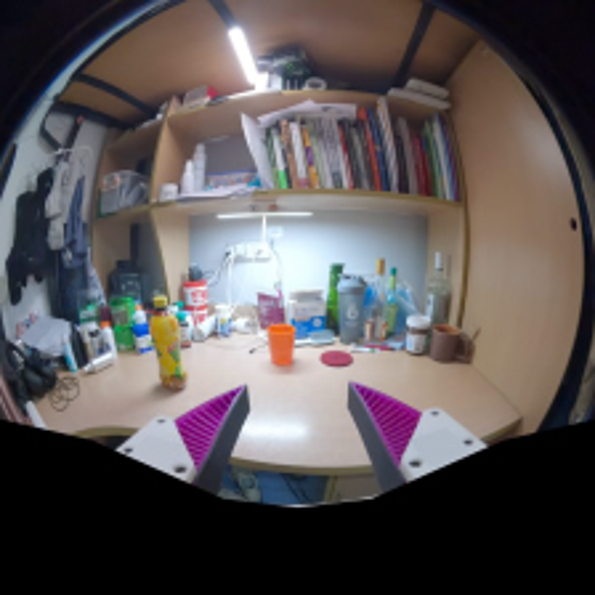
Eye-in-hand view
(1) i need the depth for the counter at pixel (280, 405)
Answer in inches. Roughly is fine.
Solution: 17 inches
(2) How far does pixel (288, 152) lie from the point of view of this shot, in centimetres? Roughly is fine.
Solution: 58 centimetres
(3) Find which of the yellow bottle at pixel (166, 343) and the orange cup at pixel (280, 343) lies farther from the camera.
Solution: the orange cup
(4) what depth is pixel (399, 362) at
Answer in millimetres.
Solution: 594 millimetres
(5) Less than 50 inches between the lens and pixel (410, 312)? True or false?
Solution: true
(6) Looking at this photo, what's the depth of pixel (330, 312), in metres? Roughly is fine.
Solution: 0.83 metres
